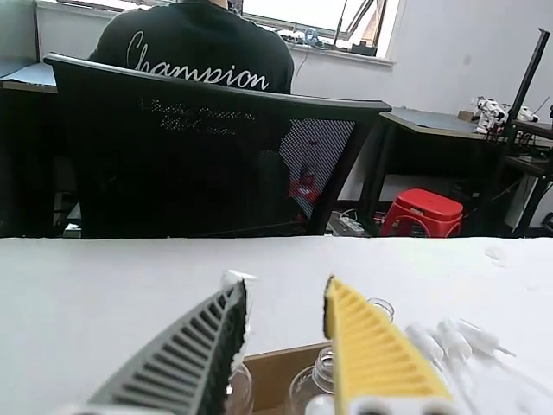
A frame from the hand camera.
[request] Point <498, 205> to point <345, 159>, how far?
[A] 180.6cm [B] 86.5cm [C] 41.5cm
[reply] [A]
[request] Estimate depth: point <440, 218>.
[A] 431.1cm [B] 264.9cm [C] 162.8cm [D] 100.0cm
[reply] [C]
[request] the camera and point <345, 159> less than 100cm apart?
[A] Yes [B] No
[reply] [A]
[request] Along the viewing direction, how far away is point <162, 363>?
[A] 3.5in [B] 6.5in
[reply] [A]
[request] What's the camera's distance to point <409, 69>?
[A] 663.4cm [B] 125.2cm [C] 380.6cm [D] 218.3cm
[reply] [D]
